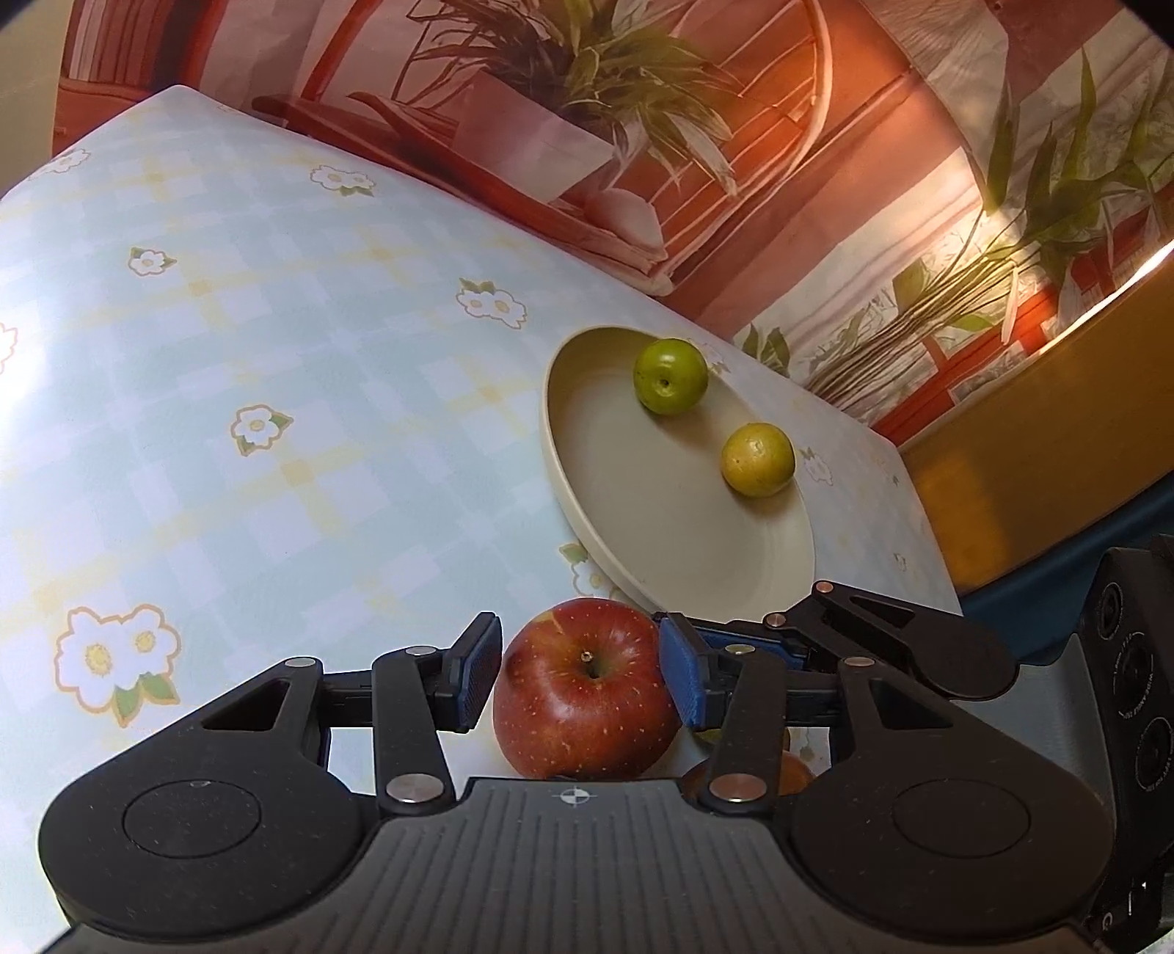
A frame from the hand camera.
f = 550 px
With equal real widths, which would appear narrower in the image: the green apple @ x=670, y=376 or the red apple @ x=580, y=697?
The green apple.

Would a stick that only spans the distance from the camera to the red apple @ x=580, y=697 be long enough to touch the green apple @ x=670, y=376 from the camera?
No.

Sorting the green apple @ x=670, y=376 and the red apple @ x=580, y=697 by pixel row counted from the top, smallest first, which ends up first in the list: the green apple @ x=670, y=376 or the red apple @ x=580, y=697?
The green apple.

